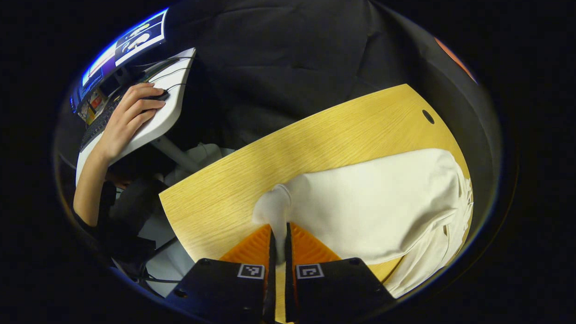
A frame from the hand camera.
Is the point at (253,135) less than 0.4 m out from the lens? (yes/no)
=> no
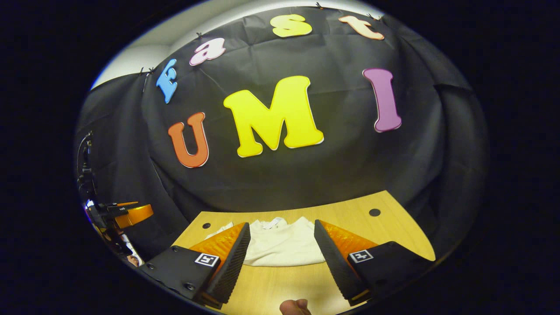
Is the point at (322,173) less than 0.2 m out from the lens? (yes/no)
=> no
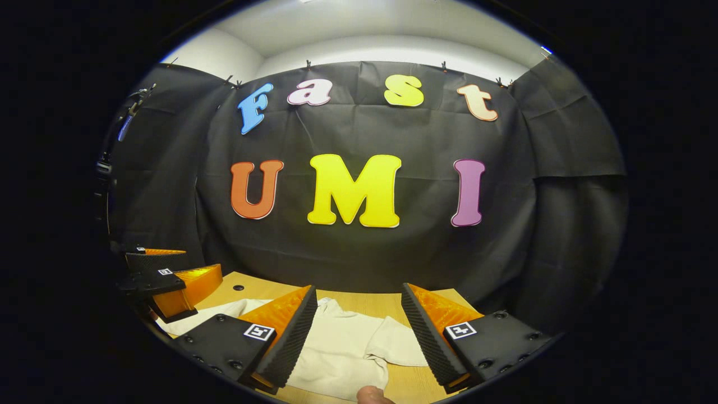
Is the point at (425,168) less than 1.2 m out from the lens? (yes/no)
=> yes
